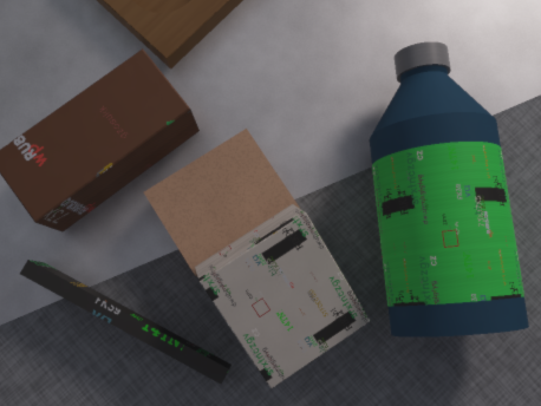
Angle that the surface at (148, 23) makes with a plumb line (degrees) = 90
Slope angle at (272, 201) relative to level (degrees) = 0
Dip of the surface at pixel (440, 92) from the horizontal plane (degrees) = 35
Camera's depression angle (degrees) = 80
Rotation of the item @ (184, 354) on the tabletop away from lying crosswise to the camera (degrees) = 28
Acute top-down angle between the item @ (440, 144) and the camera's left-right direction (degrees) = 86
